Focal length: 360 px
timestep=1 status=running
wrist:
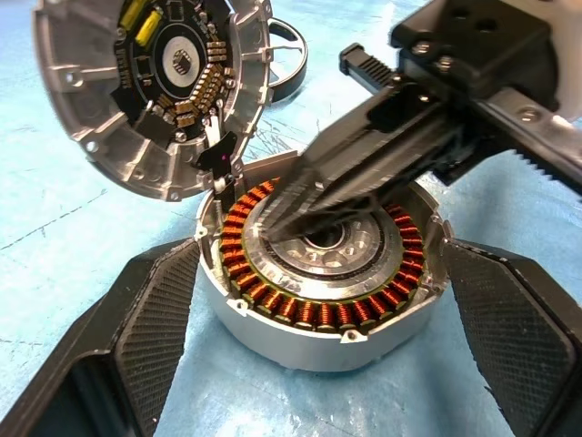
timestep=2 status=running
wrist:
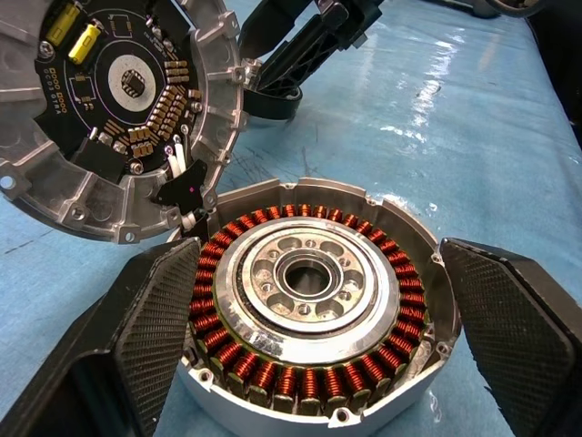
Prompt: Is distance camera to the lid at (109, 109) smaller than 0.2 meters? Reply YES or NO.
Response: YES

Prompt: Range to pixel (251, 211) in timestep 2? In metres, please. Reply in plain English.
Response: The camera sees pixel (251, 211) in timestep 2 at a depth of 0.143 meters.

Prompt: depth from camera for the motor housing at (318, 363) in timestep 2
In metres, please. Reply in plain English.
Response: The depth of the motor housing at (318, 363) in timestep 2 is 0.096 meters.

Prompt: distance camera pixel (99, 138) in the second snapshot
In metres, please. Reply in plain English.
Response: The camera's distance to pixel (99, 138) in the second snapshot comes out to 0.095 meters.

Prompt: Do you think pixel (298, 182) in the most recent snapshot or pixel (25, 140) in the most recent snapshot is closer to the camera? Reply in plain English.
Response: Of the two, pixel (298, 182) in the most recent snapshot and pixel (25, 140) in the most recent snapshot, the one nearest the camera is pixel (25, 140) in the most recent snapshot.

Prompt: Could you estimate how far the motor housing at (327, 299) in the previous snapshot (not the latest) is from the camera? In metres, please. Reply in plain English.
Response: From where the picture was taken, the motor housing at (327, 299) in the previous snapshot (not the latest) is about 0.114 meters away.

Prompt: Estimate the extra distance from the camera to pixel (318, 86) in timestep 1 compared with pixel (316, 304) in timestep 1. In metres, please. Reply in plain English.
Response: Subtracting the depth of pixel (316, 304) in timestep 1 from that of pixel (318, 86) in timestep 1 gives 0.155 meters.

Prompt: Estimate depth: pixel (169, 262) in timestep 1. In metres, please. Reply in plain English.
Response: In camera coordinates, pixel (169, 262) in timestep 1 has a depth of 0.080 meters.

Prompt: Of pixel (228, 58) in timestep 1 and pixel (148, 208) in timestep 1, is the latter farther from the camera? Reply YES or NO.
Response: YES

